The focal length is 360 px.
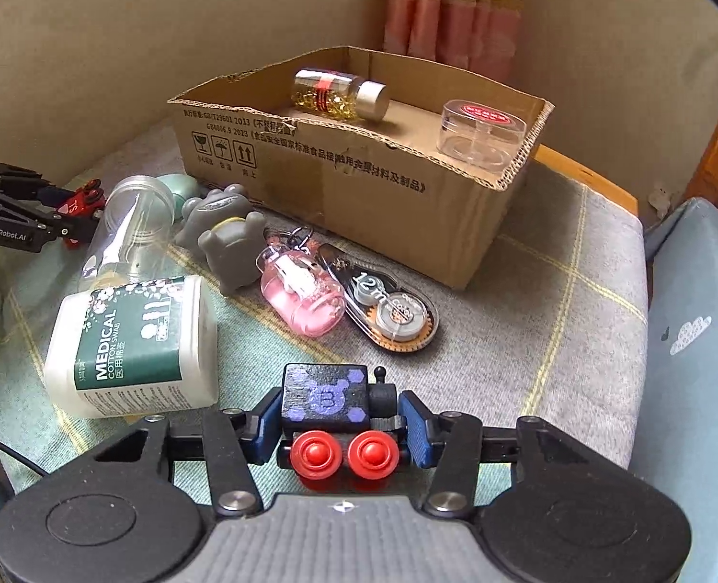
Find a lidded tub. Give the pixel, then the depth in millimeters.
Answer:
(483, 130), 260 millimeters

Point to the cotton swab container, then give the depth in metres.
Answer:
(135,346), 0.130 metres

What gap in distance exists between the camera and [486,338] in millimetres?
193

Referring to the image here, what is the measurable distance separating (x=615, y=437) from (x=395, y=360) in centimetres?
14.1

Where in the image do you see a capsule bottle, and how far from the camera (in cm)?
[339,95], 30.7 cm

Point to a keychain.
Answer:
(303, 288)

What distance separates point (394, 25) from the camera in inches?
22.87

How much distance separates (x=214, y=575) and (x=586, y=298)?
262mm

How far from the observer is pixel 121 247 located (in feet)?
0.57

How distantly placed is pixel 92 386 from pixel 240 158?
0.577ft

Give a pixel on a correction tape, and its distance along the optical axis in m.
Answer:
(389,308), 0.188 m

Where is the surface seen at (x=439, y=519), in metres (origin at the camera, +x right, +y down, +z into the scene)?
(0.014, 0.039, 0.051)

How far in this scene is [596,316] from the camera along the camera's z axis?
0.684 ft

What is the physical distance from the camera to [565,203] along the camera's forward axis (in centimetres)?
29.5

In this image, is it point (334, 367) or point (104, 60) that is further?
point (104, 60)

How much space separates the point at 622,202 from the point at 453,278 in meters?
0.29

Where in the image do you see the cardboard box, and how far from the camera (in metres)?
[356,188], 0.195 metres

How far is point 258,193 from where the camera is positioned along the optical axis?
0.24 m

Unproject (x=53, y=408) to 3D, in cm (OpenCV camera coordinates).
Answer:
(-17.8, 6.5, 14.2)

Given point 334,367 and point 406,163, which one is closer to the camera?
point 334,367

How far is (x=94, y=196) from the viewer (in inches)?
8.90

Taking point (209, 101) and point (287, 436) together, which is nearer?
point (287, 436)

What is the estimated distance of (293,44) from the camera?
50.7 cm
